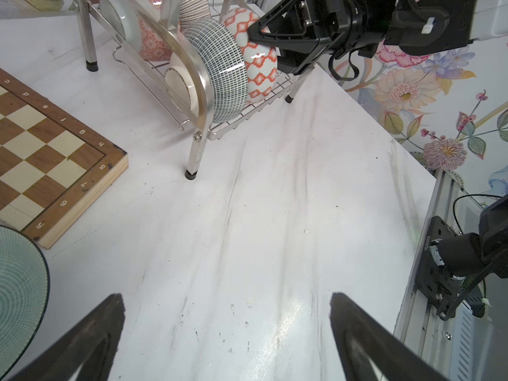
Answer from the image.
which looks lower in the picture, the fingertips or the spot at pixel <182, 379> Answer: In the picture, the spot at pixel <182, 379> appears lower than the fingertips.
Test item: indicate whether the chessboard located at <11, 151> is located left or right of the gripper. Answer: Pretty sure it's left.
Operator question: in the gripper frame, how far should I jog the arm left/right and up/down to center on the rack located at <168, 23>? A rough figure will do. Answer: Shift 5 centimetres to the left and 12 centimetres up.
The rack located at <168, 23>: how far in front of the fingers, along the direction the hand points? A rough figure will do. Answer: Close to 16 centimetres.
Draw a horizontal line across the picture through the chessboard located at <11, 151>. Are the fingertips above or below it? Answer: In the picture, the fingertips are below the chessboard located at <11, 151>.
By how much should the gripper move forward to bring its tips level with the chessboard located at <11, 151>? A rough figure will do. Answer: 15 centimetres ahead.
